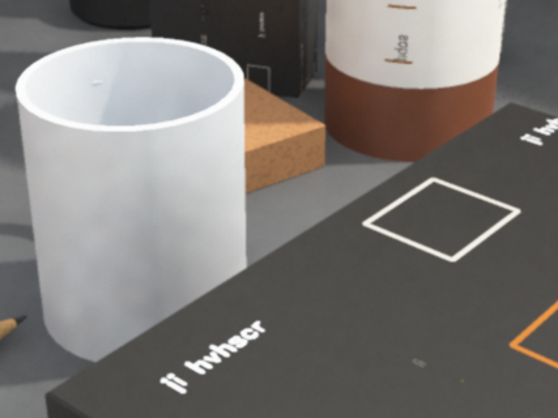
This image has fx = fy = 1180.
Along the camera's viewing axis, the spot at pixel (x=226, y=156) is 42.4 cm out.
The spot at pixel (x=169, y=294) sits 43.3 cm from the camera.
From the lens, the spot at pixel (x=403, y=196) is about 37.8 cm away.
